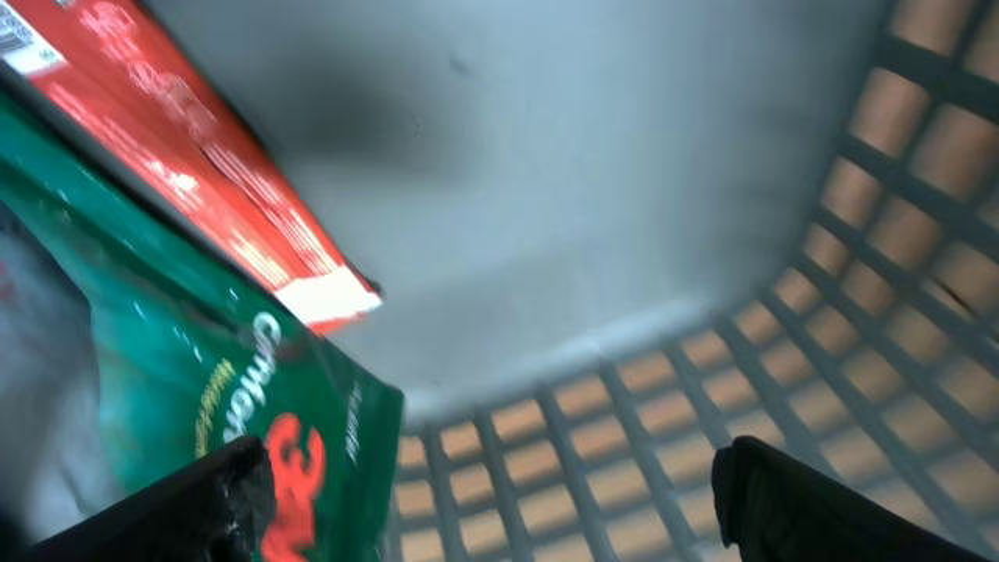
Where, right or left, would the green packet near (220, 372) be in a top-bottom flipped copy of the picture?
left
If someone accidentally deleted half the image and the green packet near (220, 372) survived, which half went, right or left?
right
